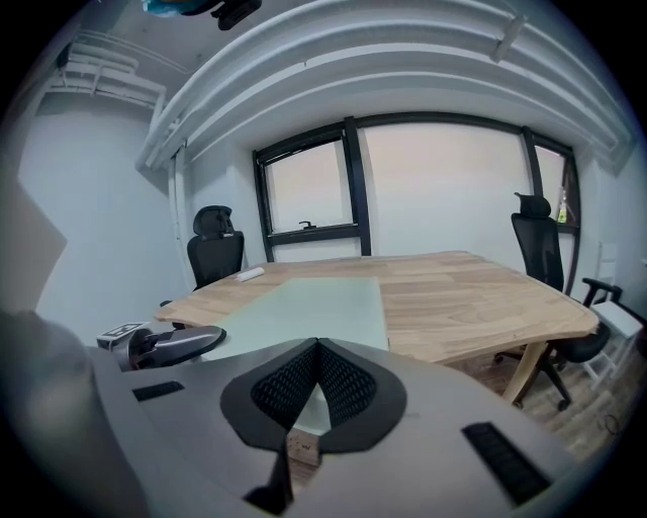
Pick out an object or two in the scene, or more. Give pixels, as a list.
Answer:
- table (465, 293)
- sheet (303, 304)

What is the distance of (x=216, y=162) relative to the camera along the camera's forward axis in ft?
3.428

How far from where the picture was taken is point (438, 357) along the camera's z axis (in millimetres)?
164

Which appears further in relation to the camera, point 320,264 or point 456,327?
point 320,264

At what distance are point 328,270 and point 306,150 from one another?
103.8 cm

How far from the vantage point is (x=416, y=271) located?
500 mm

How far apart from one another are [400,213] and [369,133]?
654mm

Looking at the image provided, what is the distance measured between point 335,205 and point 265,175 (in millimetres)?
712

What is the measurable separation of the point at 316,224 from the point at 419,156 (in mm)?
926

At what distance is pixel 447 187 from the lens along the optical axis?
2.765ft

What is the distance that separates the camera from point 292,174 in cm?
117.3

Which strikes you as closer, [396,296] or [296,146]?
[396,296]

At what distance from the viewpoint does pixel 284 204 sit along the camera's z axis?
4.152 ft

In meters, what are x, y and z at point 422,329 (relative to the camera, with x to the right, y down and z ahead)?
(0.174, 0.117, 0.228)

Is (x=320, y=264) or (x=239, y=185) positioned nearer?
(x=320, y=264)

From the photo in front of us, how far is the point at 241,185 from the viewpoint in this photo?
1.084m

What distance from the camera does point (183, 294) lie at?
132.5 cm

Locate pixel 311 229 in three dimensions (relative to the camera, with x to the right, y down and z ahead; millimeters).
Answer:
(-85, -265, 1216)
